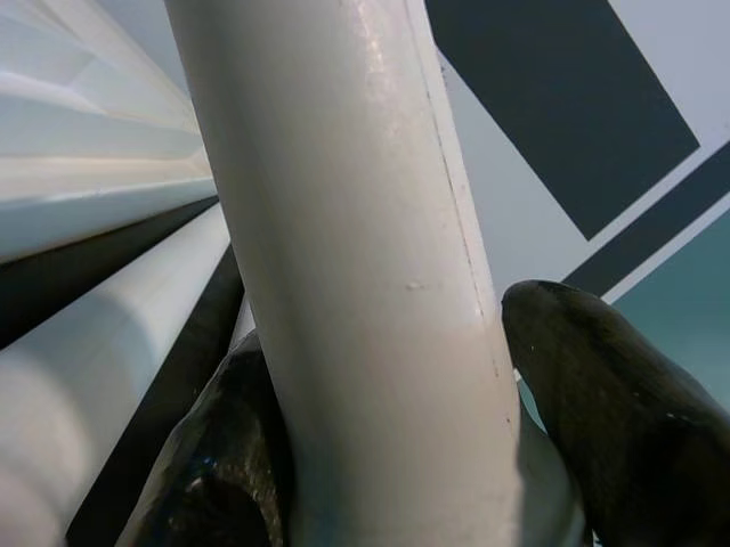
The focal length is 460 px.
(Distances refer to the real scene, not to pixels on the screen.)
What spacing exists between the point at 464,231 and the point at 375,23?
2.8cm

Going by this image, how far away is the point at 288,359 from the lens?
0.197ft

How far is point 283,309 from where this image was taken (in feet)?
0.19

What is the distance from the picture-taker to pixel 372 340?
0.06 meters

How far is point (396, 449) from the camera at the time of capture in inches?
2.26

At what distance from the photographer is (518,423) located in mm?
66

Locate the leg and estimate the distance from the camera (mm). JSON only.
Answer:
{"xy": [365, 284], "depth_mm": 56}

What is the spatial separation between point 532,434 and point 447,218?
3.5 cm

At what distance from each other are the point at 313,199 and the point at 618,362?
46mm

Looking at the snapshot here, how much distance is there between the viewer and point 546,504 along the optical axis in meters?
0.06

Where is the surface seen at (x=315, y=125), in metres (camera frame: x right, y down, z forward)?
(-0.006, -0.017, 0.055)

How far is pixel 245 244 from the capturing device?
63 mm

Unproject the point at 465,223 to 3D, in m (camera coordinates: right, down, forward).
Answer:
(0.013, -0.006, 0.061)

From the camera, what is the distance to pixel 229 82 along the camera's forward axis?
0.189 ft
